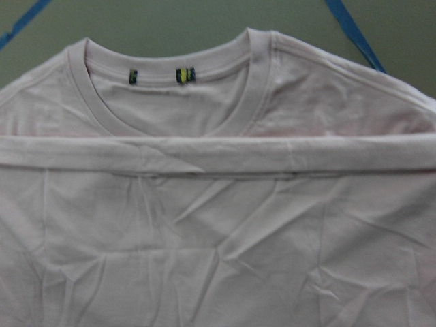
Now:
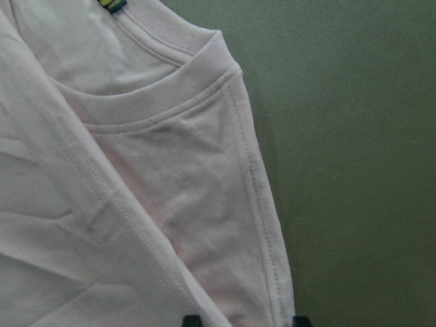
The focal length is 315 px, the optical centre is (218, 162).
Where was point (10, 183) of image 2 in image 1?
[13, 191]
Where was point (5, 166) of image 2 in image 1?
[10, 182]
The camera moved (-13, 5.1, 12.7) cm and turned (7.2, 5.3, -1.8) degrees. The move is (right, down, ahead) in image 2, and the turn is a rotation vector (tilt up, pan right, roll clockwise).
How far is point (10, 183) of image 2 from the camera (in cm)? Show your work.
Same point in image 1: (13, 191)
Lens distortion: small
Corrected for the turn = (13, 191) rotated by (-7.2, -5.3, 1.8) degrees = (-37, 228)
Disparity in x = -37 - 10 = -47 px
Pixels from centre = -37 - 218 = -255 px
Depth = (focal length * move right - pixels from centre * move ahead) / disparity = (315 * (-13) - (-255) * 12.7) / (-47) = (-4095 - (-3238.5)) / (-47) = -856.5 / (-47) = 18.2 cm
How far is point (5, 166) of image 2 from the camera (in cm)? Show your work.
Same point in image 1: (10, 182)
Lens distortion: small
Corrected for the turn = (10, 182) rotated by (-7.2, -5.3, 1.8) degrees = (-40, 218)
Disparity in y = 218 - 166 = 52 px
Pixels from centre = 218 - 162 = 56 px
Depth = (focal length * move down - pixels from centre * move ahead) / disparity = (315 * 5.1 - 56 * 12.7) / 52 = (1606.5 - 711.2) / 52 = 895.3 / 52 = 17.2 cm
